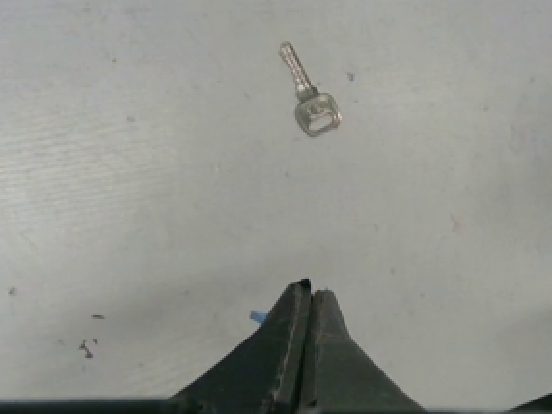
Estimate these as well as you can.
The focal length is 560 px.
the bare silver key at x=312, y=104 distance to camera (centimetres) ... 31
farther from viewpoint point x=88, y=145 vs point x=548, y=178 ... point x=548, y=178
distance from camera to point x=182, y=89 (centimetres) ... 29
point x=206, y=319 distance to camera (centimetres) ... 29
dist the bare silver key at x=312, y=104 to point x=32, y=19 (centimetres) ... 14
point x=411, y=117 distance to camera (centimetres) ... 33
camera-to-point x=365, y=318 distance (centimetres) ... 31
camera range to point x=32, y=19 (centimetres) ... 27
